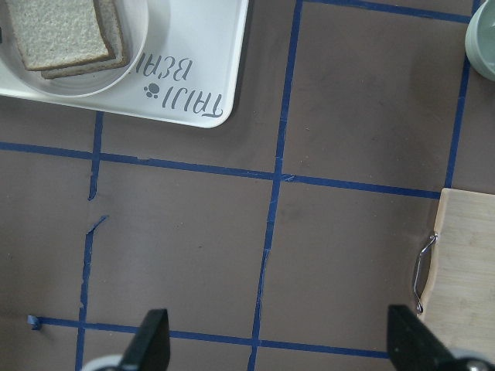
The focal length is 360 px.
Q: find the forward offset of the bread located at (57, 34) from the fingertips along the gripper's axis
Report lengths in cm.
A: 28.5
Q: left/right distance from the fingertips to the bread located at (57, 34)
Report lengths in cm. Positive means right.
A: -23.8
Q: need to line the fingers up with the plate located at (63, 89), which way, left or right?
A: left
Q: From the tips of the fingers, how far forward along the approach axis is the plate located at (63, 89)? Report lengths in cm.
A: 32.5
